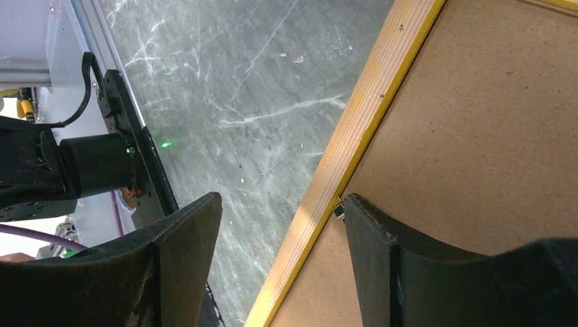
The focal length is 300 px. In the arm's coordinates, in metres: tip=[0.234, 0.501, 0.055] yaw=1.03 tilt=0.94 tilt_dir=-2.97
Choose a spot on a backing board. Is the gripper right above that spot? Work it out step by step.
Backing board: at (491, 150)
Spot straight below the gripper: (311, 189)
Offset right in the image ≈ 0.081 m
Offset up in the image ≈ 0.031 m
Image right, in the arm's axes = (cos(yaw), sin(yaw)) = (cos(1.03), sin(1.03)) = (0.515, 0.857)
Image up, in the arm's axes = (-sin(yaw), cos(yaw)) = (-0.857, 0.515)
Move = offset right × image right + offset up × image up = 0.081 × (0.515, 0.857) + 0.031 × (-0.857, 0.515) = (0.015, 0.085) m
Target = tip + move = (0.234, 0.501) + (0.015, 0.085) = (0.249, 0.586) m
Distance to move = √(0.015² + 0.085²) = 0.086 m
Lined up (within 0.02 m)? 0.086 ≥ 0.02, so no
